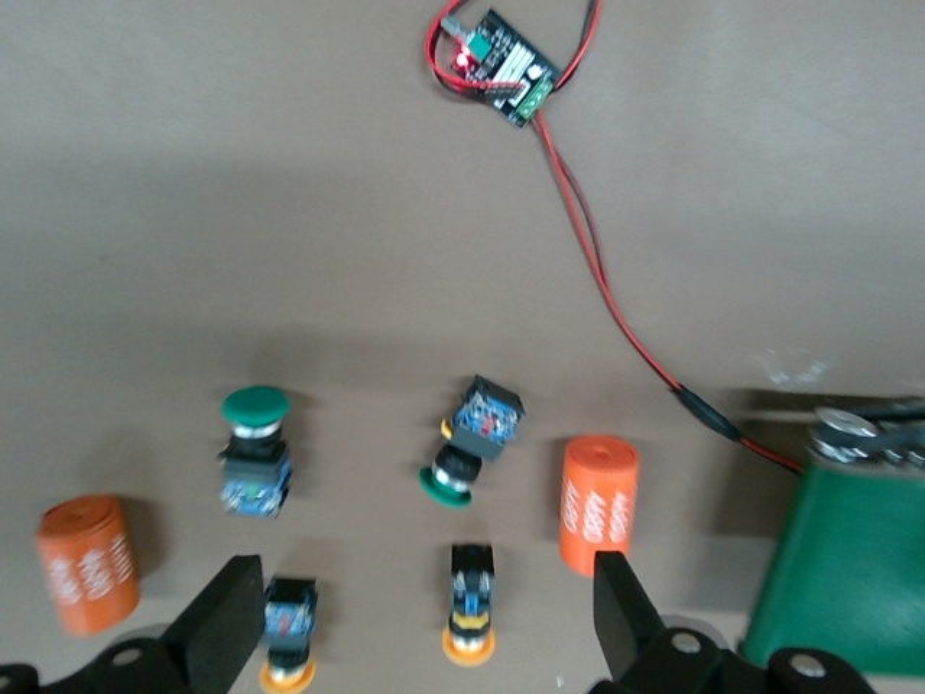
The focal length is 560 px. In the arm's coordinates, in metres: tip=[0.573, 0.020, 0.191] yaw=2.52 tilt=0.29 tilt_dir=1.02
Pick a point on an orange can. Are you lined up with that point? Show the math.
Orange can: at (81, 538)
Going straight down, the gripper lands at: (443, 338)
Error right in the picture ≈ -0.230 m
Error up in the picture ≈ -0.113 m
Picture right, in the arm's axes = (cos(yaw), sin(yaw)) = (cos(2.52), sin(2.52)) = (-0.813, 0.582)
Picture up, in the arm's axes = (-sin(yaw), cos(yaw)) = (-0.582, -0.813)
Move = error right · picture right + error up · picture up = -0.230 · (-0.813, 0.582) + (-0.113) · (-0.582, -0.813) = (0.253, -0.042) m
New position = tip + move = (0.573, 0.020) + (0.253, -0.042) = (0.826, -0.022) m
Length of the move = √(0.253² + (-0.042)²) = 0.256 m
Lined up (within 0.02 m)? 0.256 ≥ 0.02, so no
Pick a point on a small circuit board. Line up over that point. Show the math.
Small circuit board: at (506, 57)
Going straight down, the gripper lands at: (443, 338)
Error right in the picture ≈ 0.037 m
Error up in the picture ≈ 0.154 m
Picture right, in the arm's axes = (cos(yaw), sin(yaw)) = (cos(2.52), sin(2.52)) = (-0.813, 0.582)
Picture up, in the arm's axes = (-sin(yaw), cos(yaw)) = (-0.582, -0.813)
Move = error right · picture right + error up · picture up = 0.037 · (-0.813, 0.582) + 0.154 · (-0.582, -0.813) = (-0.120, -0.104) m
New position = tip + move = (0.573, 0.020) + (-0.120, -0.104) = (0.453, -0.084) m
Length of the move = √((-0.120)² + (-0.104)²) = 0.159 m
Lined up before the move (within 0.02 m)? 0.159 ≥ 0.02, so no
